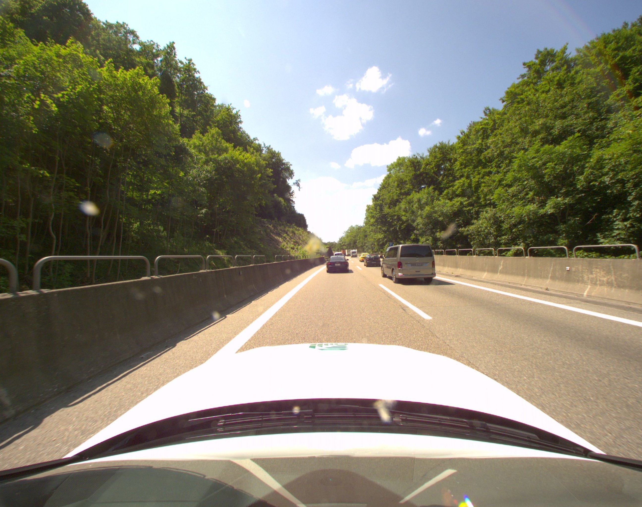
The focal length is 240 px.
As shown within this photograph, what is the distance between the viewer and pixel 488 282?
11.4 m

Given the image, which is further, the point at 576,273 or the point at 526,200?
the point at 526,200

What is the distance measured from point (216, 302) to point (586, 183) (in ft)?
64.4

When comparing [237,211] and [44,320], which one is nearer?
[44,320]

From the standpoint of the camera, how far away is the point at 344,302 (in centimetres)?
752

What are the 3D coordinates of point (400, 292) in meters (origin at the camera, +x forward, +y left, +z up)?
(9.05, -2.81, -1.52)

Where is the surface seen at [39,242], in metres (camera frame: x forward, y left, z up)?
(22.09, 26.29, 0.90)

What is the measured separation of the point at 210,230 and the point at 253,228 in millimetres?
15836

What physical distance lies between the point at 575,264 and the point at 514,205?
9.88 m

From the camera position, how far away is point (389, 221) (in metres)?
49.6

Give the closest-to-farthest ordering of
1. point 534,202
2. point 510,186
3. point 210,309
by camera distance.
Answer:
1. point 210,309
2. point 534,202
3. point 510,186

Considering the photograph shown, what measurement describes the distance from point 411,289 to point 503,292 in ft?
10.1

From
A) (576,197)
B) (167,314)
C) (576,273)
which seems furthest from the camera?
(576,197)

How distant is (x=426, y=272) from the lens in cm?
1092

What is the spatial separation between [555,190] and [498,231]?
15.7 feet

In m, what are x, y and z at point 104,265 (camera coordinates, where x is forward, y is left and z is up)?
(22.62, 20.83, -1.22)

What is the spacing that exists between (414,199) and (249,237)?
28336 mm

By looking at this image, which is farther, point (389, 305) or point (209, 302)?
point (389, 305)

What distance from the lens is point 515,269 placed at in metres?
10.6

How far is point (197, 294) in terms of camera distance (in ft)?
18.7

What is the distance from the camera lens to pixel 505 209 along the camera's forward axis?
54.0 ft

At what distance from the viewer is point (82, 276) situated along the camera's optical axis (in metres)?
20.2

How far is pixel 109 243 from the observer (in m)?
26.0
